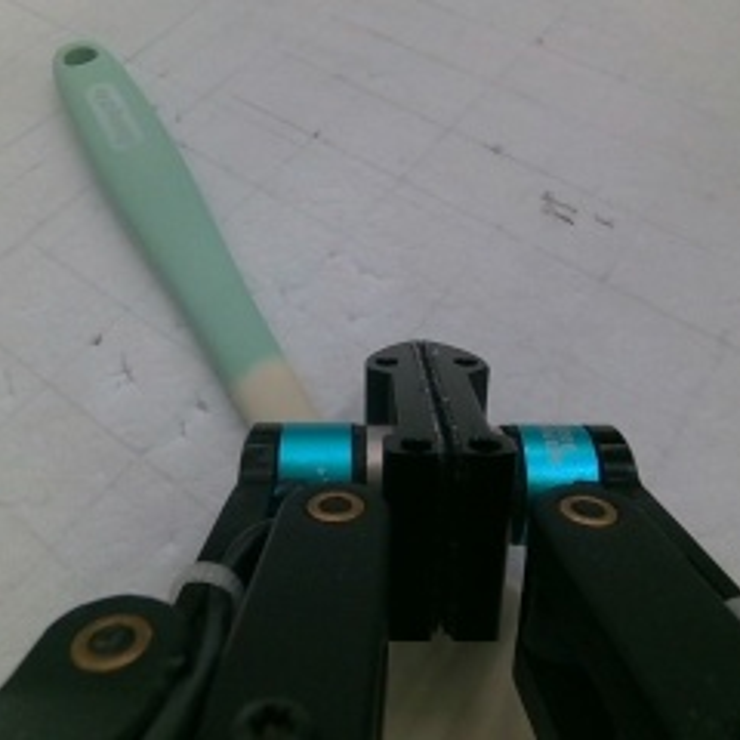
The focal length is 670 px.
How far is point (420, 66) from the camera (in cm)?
16.6
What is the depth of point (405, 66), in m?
0.166
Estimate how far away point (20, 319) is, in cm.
12.9
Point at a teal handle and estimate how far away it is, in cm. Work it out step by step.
Position in the image: (140, 164)
Edges: (127, 229), (200, 188)
Apparent span = √((200 − 127)² + (229 − 188)²) = 84 px
Real span ≈ 1.7 cm
Distance = focal length × real span / apparent span = 670 × 1.7 / 84 = 13.6 cm
